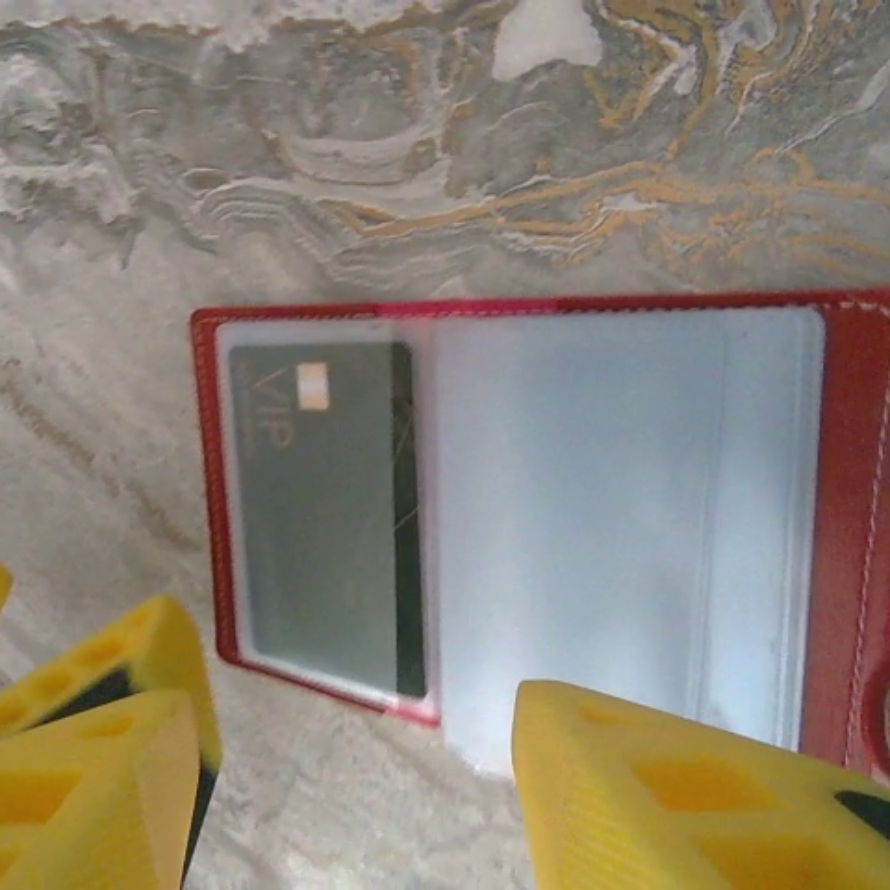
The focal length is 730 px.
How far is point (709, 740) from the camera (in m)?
0.073
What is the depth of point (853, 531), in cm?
12.1
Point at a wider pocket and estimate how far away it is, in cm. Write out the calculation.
Location: (588, 540)
Edges: (434, 544), (811, 536)
Span in the image = sqrt((811 - 434)**2 + (544 - 536)**2) = 377 px
True span ~ 7.4 cm
Depth = focal length * true span / span in the image = 730 * 7.4 / 377 = 14.3 cm
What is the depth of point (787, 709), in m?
0.132
